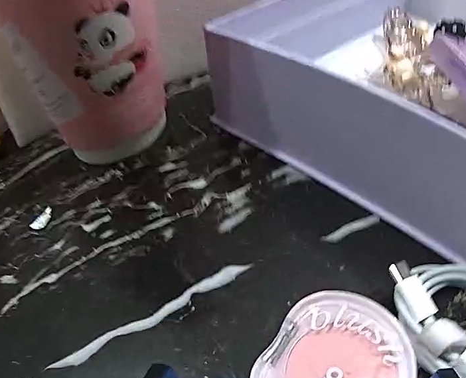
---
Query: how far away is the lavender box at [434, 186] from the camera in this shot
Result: 138 millimeters from the camera.
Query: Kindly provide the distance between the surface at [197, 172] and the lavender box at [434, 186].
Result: It comes to 112 millimeters.
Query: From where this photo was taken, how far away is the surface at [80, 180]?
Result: Around 212 millimeters.
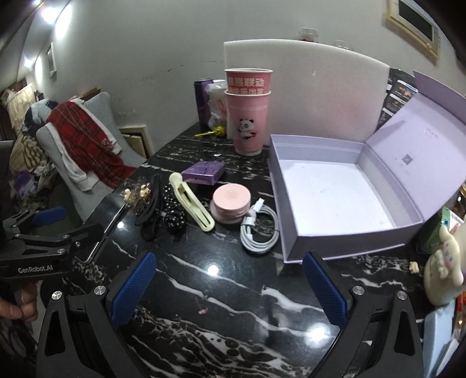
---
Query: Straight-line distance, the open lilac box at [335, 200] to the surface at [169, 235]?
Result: About 265 millimeters, straight-line.
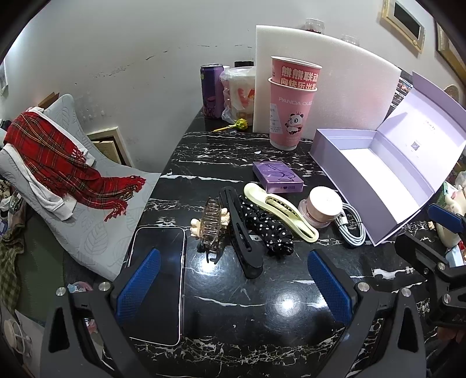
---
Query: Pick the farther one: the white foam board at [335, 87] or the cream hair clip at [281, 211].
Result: Probably the white foam board.
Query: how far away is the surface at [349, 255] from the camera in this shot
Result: 193 millimeters or so.
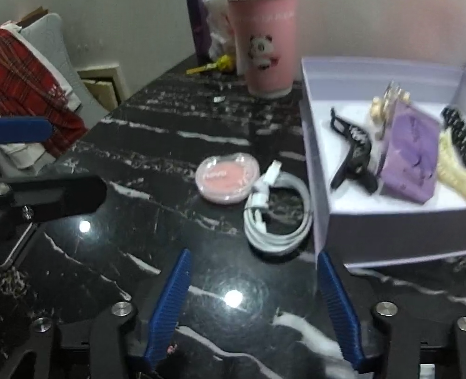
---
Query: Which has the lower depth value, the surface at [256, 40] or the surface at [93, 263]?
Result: Pretty sure it's the surface at [93, 263].
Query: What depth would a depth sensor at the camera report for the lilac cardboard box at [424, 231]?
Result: Depth: 143 millimeters.
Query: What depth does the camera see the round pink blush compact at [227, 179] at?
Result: The depth is 242 millimeters.
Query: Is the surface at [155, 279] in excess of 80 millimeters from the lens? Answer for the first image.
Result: yes
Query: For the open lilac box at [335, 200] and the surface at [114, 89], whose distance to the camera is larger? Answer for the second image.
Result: The surface at [114, 89] is the more distant one.
